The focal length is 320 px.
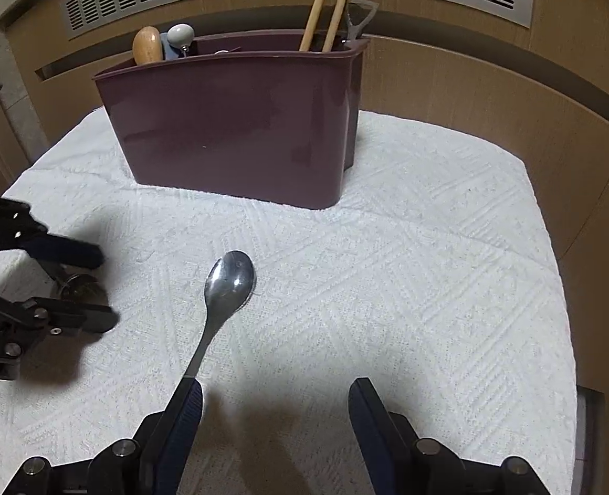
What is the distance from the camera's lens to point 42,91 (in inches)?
16.30

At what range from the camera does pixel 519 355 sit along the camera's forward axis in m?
0.140

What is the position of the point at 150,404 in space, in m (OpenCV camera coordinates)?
(-0.072, 0.072, 0.126)

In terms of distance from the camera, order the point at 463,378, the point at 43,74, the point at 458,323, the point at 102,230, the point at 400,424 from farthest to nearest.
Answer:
the point at 43,74, the point at 102,230, the point at 458,323, the point at 463,378, the point at 400,424

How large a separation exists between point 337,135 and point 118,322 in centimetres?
16.4

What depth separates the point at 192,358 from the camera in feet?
0.472

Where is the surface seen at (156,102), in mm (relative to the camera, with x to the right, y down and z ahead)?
(-93, -100, 183)

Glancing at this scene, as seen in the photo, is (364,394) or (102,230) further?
(102,230)

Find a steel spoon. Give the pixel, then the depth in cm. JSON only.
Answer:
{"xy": [227, 292], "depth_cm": 16.0}

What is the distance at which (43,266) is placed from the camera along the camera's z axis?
0.151 metres

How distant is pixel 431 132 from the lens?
11.73 inches

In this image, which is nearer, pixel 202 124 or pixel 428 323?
pixel 428 323

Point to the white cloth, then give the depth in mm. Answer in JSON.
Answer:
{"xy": [434, 269], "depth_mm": 180}

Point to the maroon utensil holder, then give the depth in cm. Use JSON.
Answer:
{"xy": [235, 127], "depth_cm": 18.4}

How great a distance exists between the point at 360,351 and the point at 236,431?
68 millimetres

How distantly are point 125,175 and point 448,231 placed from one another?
0.890ft

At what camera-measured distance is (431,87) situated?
285 millimetres

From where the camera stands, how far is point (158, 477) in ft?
0.189

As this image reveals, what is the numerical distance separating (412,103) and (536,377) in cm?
28.0

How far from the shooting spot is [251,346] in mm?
149
